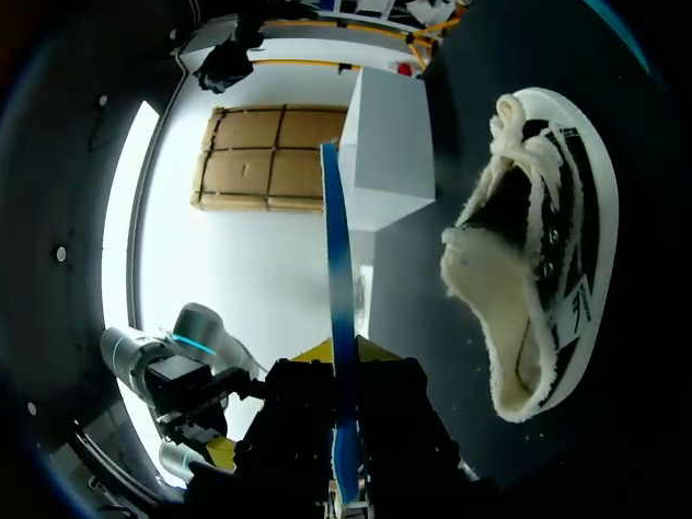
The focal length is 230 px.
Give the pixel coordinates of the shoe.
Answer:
[539, 270]

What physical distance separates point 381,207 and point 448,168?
0.163m

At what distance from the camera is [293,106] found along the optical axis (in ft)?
4.616

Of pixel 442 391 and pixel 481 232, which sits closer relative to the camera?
pixel 481 232

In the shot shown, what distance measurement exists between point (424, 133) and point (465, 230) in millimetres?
351

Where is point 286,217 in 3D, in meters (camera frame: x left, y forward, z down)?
(0.408, 1.528, -0.287)

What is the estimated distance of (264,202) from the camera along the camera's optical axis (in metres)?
1.393

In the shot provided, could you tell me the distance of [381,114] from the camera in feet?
1.149

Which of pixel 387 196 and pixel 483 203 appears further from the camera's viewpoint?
pixel 387 196

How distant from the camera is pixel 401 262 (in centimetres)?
50.4

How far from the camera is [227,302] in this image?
1.478 m

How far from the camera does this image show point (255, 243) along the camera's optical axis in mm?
1505

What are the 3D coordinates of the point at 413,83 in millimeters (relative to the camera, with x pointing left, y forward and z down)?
(-141, 365, -366)

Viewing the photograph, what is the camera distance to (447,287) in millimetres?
314

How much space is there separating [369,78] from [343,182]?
1.204 feet

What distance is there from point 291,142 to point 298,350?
144.4 centimetres

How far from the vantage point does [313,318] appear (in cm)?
154.7

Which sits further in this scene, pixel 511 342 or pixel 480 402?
pixel 480 402
